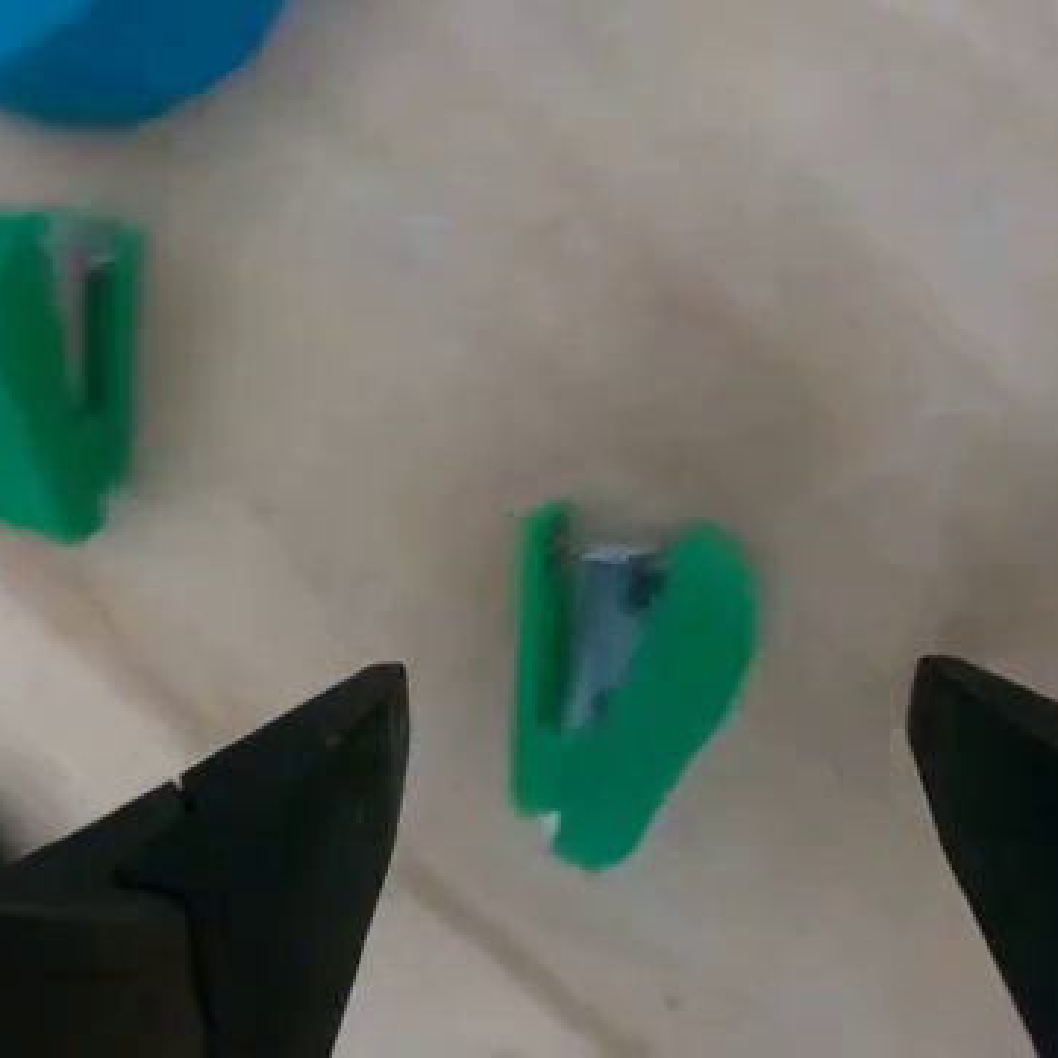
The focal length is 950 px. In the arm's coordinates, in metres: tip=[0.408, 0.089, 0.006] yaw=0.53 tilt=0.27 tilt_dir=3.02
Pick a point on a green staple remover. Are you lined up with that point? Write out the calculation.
Green staple remover: pixel (633, 683)
Where the gripper would land: (656, 698)
Offset right in the image: about -0.003 m
Offset up in the image: about 0.002 m
Image right, in the arm's axes = (cos(yaw), sin(yaw)) = (cos(0.53), sin(0.53)) = (0.863, 0.506)
Image up, in the arm's axes = (-sin(yaw), cos(yaw)) = (-0.506, 0.863)
Move = offset right * image right + offset up * image up = -0.003 * (0.863, 0.506) + 0.002 * (-0.506, 0.863) = (-0.004, 0.000) m
Goal = tip + move = (0.408, 0.089) + (-0.004, 0.000) = (0.404, 0.089) m
Distance to move = sqrt((-0.004)^2 + 0.000^2) = 0.004 m
Lined up (within 0.02 m)? 0.004 < 0.02, so yes
